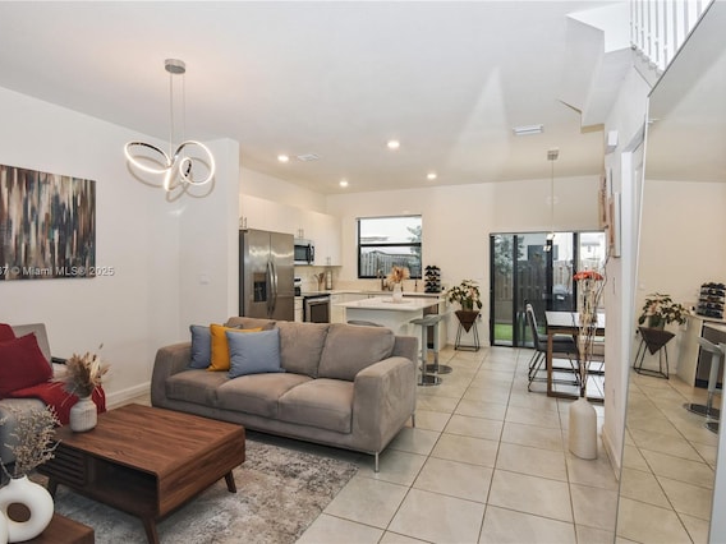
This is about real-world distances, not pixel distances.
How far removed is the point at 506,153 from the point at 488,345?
3282 mm

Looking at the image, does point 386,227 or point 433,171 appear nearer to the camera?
point 433,171

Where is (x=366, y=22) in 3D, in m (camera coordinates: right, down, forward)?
(0.02, -1.46, 2.36)

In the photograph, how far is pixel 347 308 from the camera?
5229 mm

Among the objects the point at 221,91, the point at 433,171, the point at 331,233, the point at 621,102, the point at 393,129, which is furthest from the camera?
the point at 331,233

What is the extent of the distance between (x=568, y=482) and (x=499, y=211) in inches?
192

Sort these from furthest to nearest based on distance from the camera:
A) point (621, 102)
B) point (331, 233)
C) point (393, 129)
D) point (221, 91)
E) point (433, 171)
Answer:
point (331, 233) → point (433, 171) → point (393, 129) → point (221, 91) → point (621, 102)

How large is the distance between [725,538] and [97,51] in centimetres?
383

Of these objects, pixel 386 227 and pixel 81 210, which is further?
pixel 386 227

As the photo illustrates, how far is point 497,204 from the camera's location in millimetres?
6764

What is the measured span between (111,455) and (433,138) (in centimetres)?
398

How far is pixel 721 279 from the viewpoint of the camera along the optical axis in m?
1.16

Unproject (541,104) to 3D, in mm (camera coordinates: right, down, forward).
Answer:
(1542, -1455, 3515)

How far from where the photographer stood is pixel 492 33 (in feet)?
8.14

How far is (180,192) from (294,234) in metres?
1.96

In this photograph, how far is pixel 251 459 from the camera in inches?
113

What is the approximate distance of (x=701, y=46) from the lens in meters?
1.31

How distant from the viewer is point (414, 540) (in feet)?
6.65

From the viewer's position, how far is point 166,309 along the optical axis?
4.61m

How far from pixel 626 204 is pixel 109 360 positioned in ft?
15.2

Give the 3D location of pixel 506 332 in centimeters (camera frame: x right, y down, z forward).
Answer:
(243, 103, 687)

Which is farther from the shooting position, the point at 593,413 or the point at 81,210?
the point at 81,210

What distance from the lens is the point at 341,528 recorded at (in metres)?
2.12
